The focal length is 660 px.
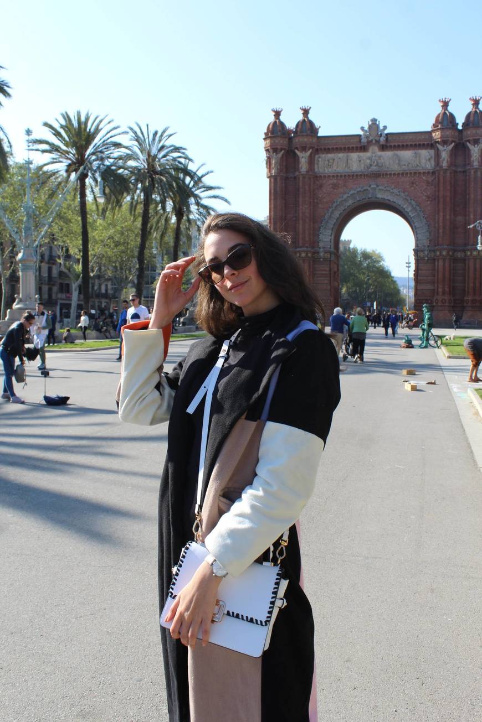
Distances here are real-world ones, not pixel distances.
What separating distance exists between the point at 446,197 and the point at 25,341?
44691mm

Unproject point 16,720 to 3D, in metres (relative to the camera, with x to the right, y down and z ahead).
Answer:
(-0.94, 1.52, 2.76)

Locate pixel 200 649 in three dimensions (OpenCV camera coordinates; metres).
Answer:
(-0.11, 0.79, 1.80)

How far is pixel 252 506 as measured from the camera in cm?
170

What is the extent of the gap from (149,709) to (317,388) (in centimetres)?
190

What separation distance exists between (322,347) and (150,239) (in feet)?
175

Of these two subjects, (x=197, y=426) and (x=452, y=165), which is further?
(x=452, y=165)

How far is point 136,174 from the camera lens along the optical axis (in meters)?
35.4

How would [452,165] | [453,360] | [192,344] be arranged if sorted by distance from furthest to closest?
1. [452,165]
2. [453,360]
3. [192,344]

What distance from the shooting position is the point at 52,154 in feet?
111

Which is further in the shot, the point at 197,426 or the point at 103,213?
the point at 103,213

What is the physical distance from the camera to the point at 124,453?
7848 millimetres

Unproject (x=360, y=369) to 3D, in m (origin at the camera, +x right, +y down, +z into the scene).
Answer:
(3.48, 0.26, 19.09)

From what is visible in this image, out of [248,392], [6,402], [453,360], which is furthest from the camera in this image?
[453,360]

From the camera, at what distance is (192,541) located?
1.79 meters

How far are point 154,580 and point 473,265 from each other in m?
50.5

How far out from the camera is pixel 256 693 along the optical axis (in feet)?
5.92

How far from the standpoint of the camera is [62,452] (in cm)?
784

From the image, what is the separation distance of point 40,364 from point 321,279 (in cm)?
3830

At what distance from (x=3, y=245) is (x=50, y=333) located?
40.4 metres

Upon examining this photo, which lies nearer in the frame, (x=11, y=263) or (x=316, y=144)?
(x=316, y=144)

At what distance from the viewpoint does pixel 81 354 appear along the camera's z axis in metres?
24.5

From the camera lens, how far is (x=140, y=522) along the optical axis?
5.30m
